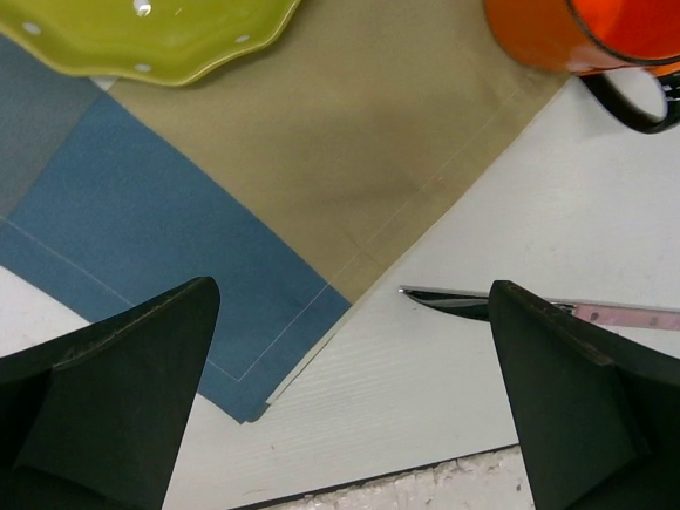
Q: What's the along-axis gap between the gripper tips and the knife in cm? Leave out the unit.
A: 6.9
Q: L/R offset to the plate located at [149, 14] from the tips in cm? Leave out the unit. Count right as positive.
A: -10.0
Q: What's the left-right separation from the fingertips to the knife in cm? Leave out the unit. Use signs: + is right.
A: 6.3
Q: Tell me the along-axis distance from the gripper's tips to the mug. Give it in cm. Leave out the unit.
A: 16.0
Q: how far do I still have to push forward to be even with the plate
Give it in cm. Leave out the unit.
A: 13.6
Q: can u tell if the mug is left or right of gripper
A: right
